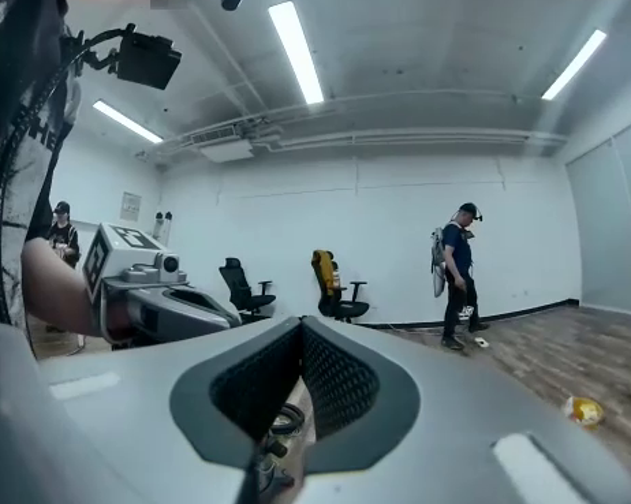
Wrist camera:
(1) Let me know the depth of point [314, 235].
Solution: about 3.32 metres
(2) Which has more distance from the camera: point [282, 96] or point [328, 150]?
Solution: point [328, 150]
(3) In terms of distance to the camera, which is greater: point [219, 153] or point [211, 275]?
Solution: point [211, 275]
(4) What depth does the camera see point [372, 170] at?
Solution: about 3.13 metres
(5) How far is point [372, 170] away from point [328, 150]?
Solution: about 0.84 metres
(6) Give the 3D distance separating point [219, 153] and point [314, 235].
Solution: about 2.28 metres
(7) How far away does point [469, 100] sit from the point where this was shot?
Solution: about 2.40 metres
